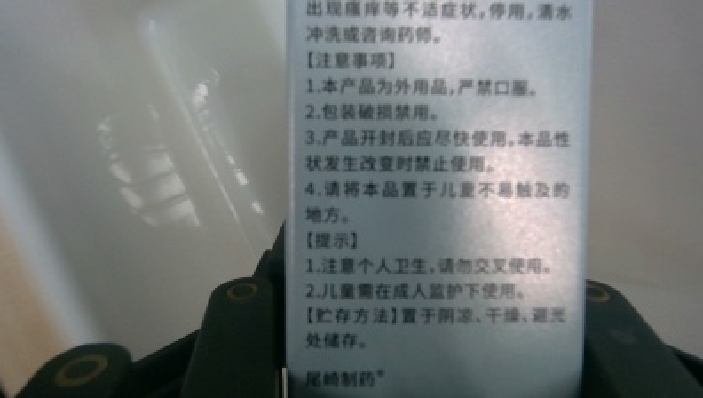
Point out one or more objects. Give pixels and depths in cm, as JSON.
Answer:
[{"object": "box", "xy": [435, 169], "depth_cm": 5.9}]

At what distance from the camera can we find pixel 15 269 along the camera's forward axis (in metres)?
0.207

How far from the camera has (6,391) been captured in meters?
0.208

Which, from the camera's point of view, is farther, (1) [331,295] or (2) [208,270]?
(2) [208,270]

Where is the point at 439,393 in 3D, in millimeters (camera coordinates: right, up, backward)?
(14, -30, -59)

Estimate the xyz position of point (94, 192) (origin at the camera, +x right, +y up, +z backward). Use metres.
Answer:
(-0.138, 0.003, -0.209)

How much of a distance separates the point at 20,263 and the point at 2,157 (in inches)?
2.26

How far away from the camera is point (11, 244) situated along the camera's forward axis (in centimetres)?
20.7

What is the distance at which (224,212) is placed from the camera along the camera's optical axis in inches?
8.33

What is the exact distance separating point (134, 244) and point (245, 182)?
0.069m

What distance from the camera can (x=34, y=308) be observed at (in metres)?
0.207

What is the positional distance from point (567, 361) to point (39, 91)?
263mm

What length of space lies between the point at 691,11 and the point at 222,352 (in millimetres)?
308

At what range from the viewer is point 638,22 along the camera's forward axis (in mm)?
224

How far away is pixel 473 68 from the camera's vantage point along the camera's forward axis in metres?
0.058

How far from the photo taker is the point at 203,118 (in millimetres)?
212

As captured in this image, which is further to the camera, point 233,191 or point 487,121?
point 233,191

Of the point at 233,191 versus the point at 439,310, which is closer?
the point at 439,310
